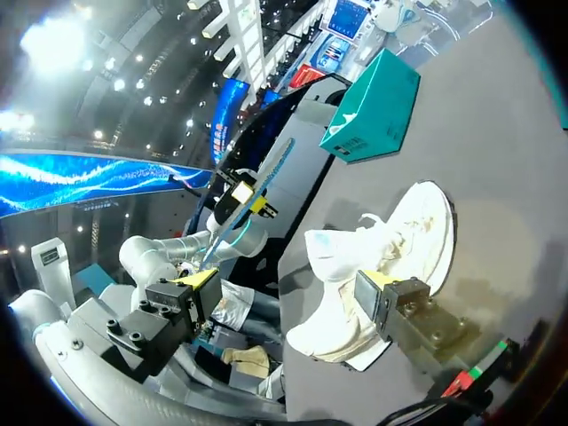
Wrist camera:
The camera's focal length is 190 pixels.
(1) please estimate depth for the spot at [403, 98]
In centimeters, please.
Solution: I'd estimate 37.1 cm.
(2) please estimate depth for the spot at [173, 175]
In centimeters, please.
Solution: I'd estimate 554.8 cm.
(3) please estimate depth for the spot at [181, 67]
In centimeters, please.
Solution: I'd estimate 368.9 cm.
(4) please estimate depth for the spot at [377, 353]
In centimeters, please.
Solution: I'd estimate 17.0 cm.
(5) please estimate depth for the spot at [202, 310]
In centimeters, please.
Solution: I'd estimate 7.8 cm.
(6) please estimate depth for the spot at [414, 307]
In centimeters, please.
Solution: I'd estimate 5.5 cm.
